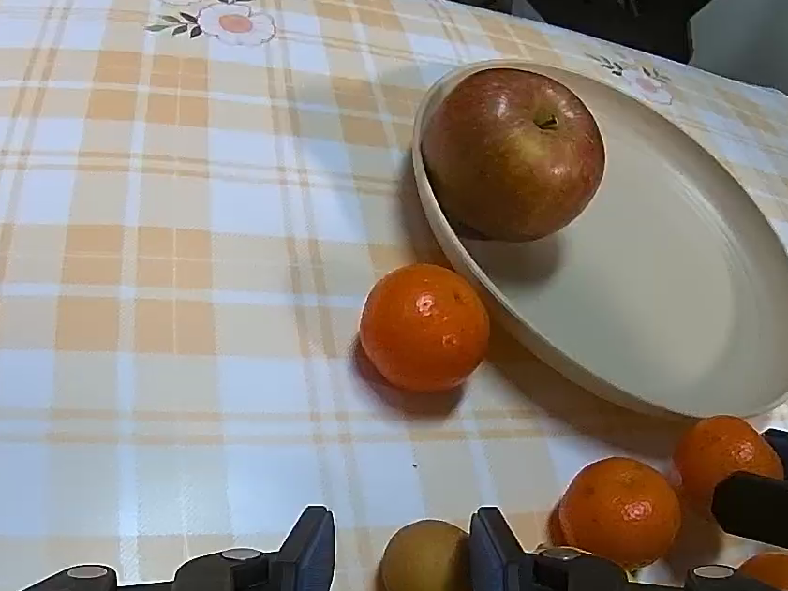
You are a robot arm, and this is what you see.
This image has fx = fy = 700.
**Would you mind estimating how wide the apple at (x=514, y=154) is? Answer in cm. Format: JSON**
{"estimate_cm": 6.3}

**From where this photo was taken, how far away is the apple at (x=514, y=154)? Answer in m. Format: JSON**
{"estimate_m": 0.221}

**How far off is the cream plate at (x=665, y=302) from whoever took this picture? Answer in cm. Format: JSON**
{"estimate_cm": 28.8}

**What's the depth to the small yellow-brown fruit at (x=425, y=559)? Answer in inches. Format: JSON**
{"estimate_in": 6.4}

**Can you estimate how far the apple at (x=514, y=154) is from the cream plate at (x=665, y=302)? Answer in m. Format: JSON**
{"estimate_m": 0.111}

